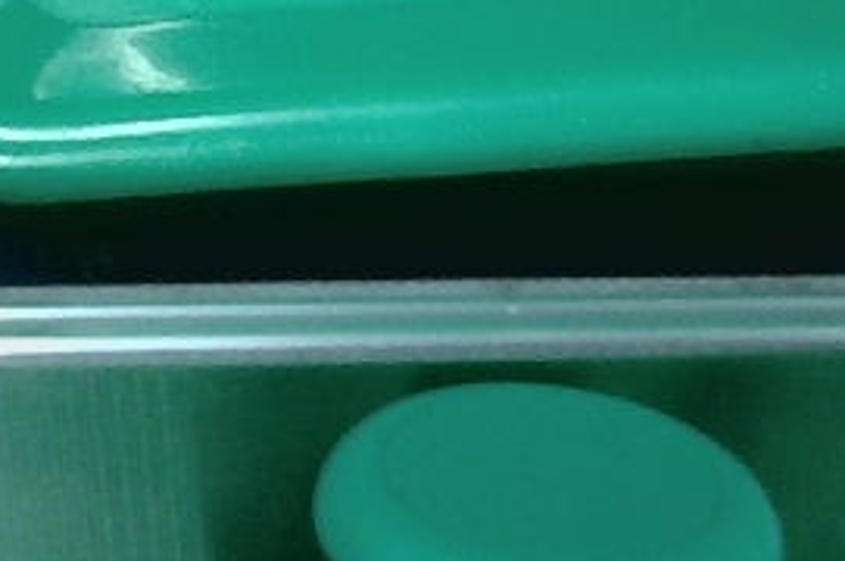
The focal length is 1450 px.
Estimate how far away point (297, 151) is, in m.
0.181
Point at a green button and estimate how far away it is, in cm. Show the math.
Position in the image: (544, 522)
Edges: (319, 494), (780, 551)
Size in pixels = √((780 − 319)² + (551 − 494)²) = 465 px
Actual size ≈ 4.0 cm
Distance from the camera = focal length × actual size ÷ size in pixels = 1450 × 4.0 ÷ 465 = 12.5 cm
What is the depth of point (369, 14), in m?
0.198
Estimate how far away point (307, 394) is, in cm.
14.7
